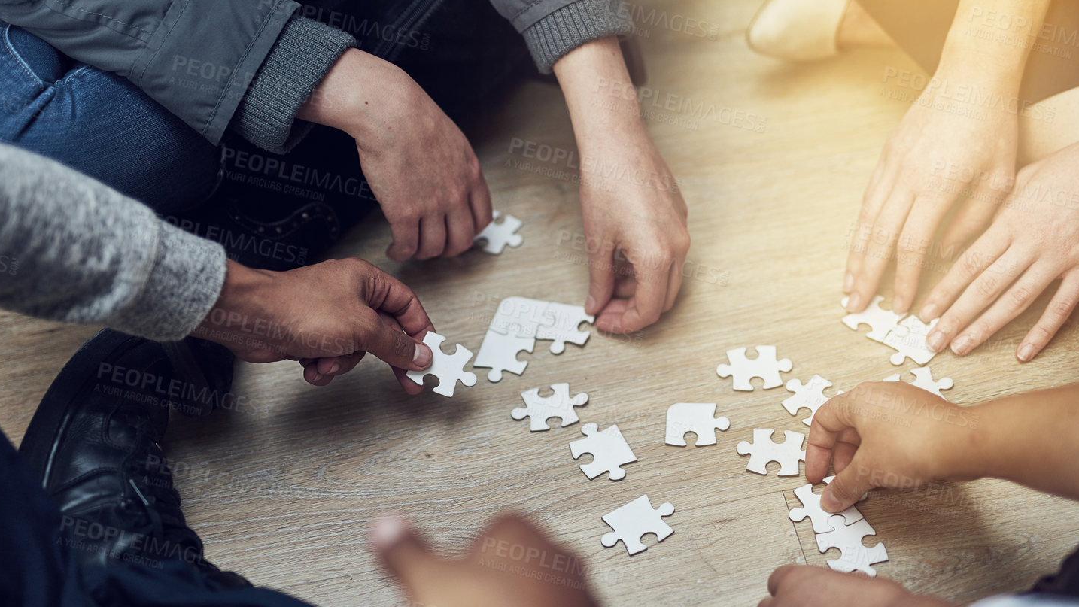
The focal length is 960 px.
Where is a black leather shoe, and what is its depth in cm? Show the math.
Pixel: (115, 454)
Edges: (89, 339), (135, 561)
Apparent size = √((135 − 89)² + (561 − 339)²) = 227 px
True size ≈ 14.9 cm
Depth = focal length × true size / apparent size = 960 × 14.9 / 227 = 63.0 cm
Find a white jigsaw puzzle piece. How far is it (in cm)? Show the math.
Pixel: (550, 407)
Edges: (512, 415), (589, 399)
Apparent size = √((589 − 512)² + (415 − 399)²) = 79 px
True size ≈ 5.5 cm
Depth = focal length × true size / apparent size = 960 × 5.5 / 79 = 66.8 cm
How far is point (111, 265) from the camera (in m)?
0.479
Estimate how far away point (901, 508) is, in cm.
62.7
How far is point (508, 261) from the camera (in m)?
0.753
